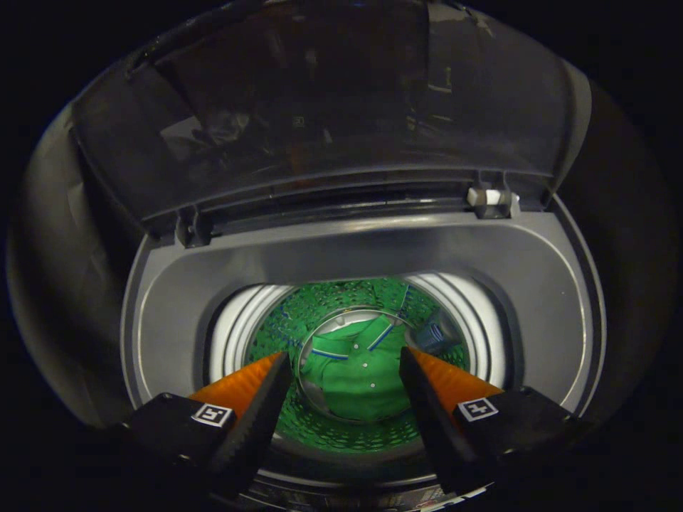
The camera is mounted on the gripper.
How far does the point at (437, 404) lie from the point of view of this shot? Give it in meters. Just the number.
0.08
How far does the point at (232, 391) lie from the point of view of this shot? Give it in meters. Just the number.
0.09
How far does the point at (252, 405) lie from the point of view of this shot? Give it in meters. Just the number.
0.08
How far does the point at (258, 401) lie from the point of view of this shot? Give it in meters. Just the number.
0.08
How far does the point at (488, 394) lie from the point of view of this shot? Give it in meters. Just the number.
0.07
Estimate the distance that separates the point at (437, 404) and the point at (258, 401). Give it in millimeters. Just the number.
84
